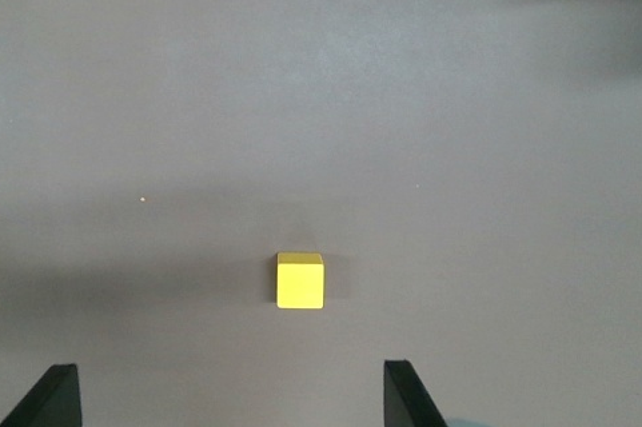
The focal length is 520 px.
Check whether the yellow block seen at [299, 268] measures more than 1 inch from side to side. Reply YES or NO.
YES.

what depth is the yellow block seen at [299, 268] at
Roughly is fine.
Approx. 21 inches.

